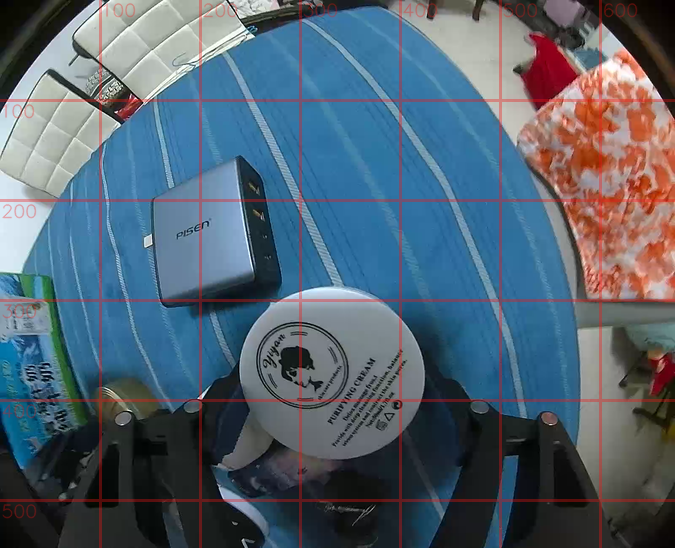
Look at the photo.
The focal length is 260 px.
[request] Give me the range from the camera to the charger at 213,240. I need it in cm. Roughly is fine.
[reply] Around 10 cm
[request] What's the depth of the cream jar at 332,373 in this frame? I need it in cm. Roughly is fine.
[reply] Around 8 cm
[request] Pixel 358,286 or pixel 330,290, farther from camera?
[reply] Pixel 358,286
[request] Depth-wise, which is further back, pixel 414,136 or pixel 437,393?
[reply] Pixel 414,136
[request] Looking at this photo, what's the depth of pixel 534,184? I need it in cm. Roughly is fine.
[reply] Around 11 cm
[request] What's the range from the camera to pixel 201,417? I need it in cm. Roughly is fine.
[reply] Around 7 cm
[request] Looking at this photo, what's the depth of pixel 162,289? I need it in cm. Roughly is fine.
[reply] Around 10 cm
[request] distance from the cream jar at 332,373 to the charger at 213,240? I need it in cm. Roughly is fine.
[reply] Around 7 cm
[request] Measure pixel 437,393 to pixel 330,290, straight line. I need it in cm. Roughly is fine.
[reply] Around 5 cm
